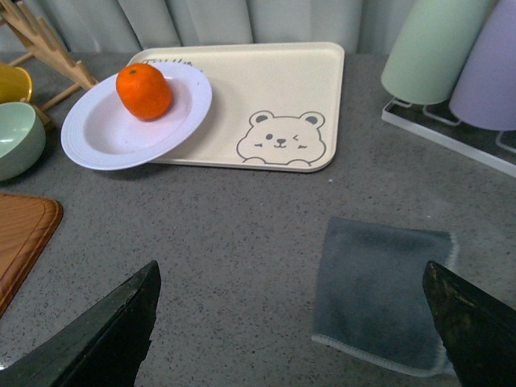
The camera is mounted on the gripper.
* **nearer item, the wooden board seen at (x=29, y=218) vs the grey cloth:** grey cloth
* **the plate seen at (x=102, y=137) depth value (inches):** 19
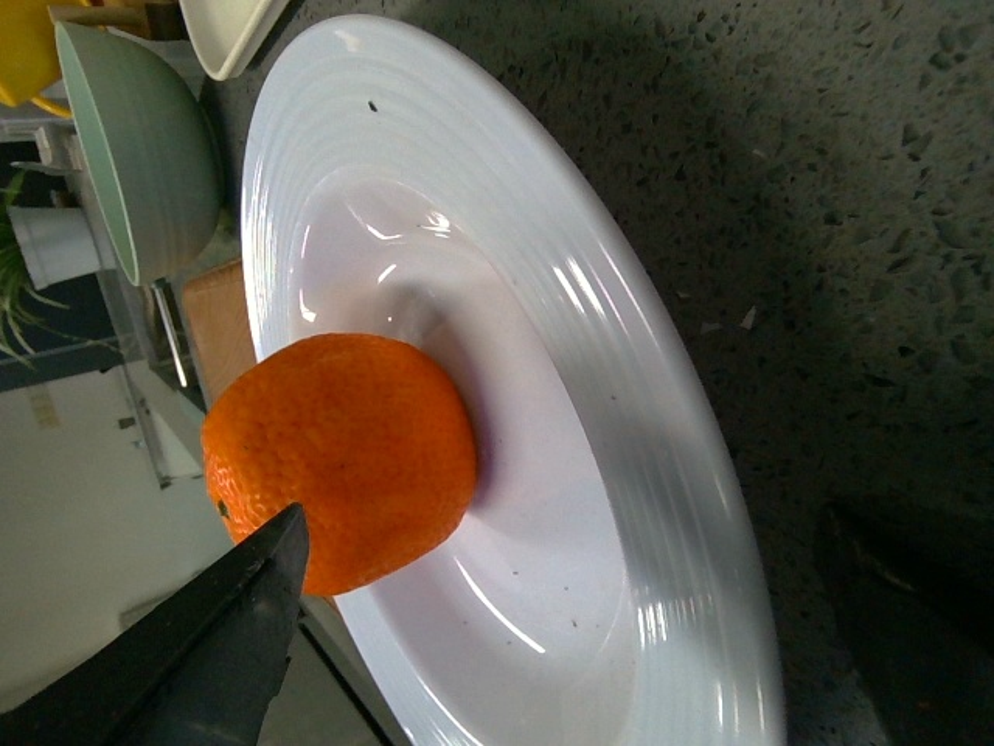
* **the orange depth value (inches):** 6
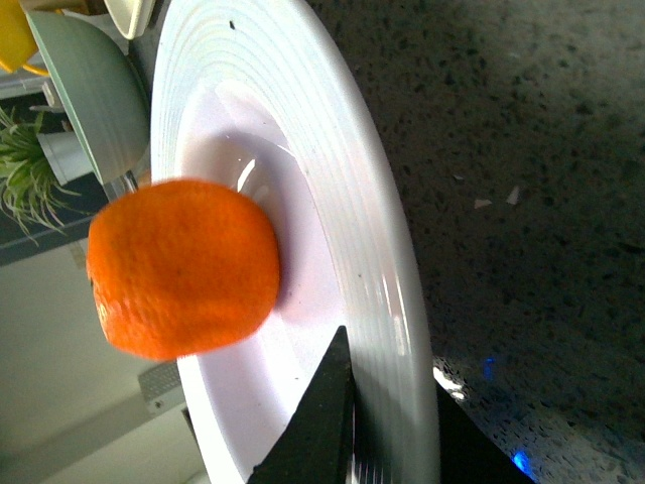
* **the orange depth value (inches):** 5
